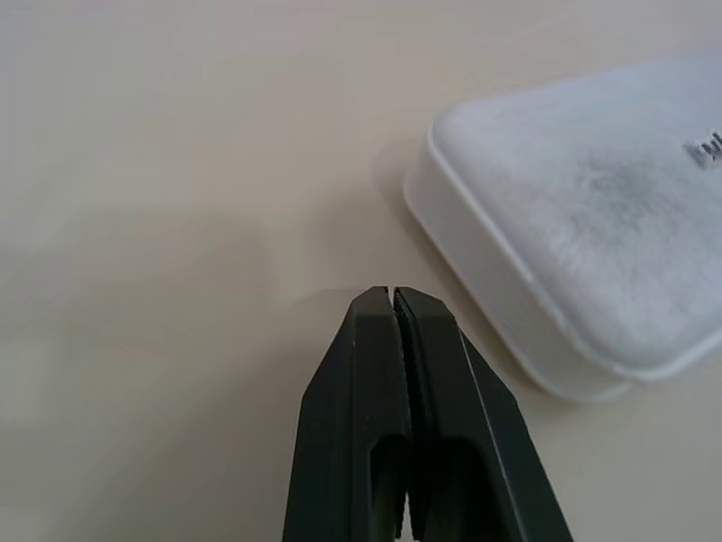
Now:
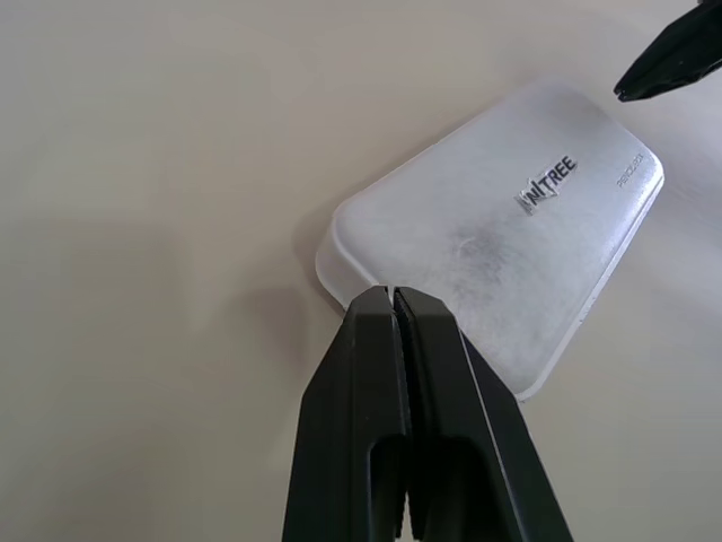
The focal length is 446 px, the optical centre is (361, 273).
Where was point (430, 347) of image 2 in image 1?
on the gripper
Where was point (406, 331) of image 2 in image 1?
on the gripper
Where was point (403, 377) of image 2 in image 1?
on the gripper
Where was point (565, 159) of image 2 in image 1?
out of view
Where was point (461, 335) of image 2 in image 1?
on the gripper
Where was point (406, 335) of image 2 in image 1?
on the gripper
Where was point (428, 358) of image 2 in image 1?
on the gripper
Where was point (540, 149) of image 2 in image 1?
out of view
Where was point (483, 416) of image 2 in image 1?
on the gripper
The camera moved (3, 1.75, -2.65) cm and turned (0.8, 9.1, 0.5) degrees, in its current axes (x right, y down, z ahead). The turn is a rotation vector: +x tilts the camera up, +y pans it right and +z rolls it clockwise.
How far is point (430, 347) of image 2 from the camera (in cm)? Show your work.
Same point in image 1: it moves with the camera, so can't triangulate
Depth ~ 6.9 cm
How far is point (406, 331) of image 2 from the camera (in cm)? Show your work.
Same point in image 1: it moves with the camera, so can't triangulate
Depth ~ 7.4 cm
